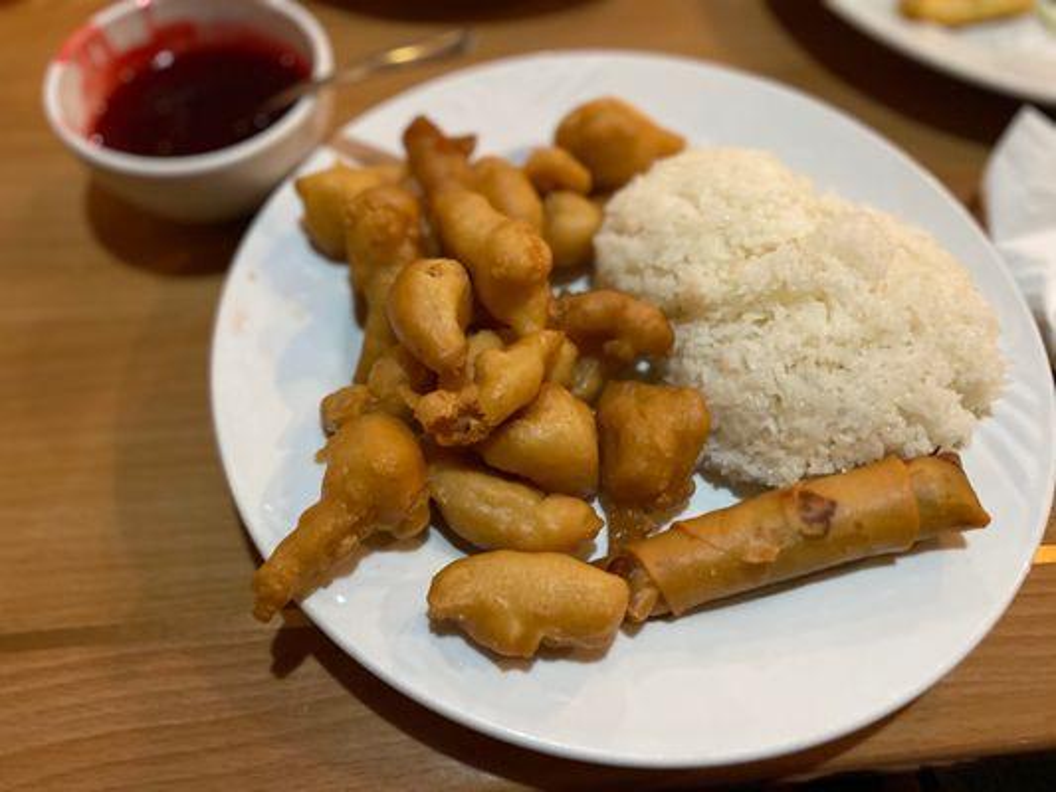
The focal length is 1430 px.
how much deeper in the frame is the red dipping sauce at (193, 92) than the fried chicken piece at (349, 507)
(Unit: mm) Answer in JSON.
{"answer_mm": 126}
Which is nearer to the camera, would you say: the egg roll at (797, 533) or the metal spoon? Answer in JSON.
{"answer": "egg roll"}
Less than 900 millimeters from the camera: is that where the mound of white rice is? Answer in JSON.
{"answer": true}
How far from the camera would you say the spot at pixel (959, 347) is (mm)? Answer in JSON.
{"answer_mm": 433}
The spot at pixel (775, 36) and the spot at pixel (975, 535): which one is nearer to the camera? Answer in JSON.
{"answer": "spot at pixel (975, 535)"}
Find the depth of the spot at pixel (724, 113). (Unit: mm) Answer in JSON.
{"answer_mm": 527}
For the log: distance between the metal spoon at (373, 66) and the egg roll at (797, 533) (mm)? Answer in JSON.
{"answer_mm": 270}
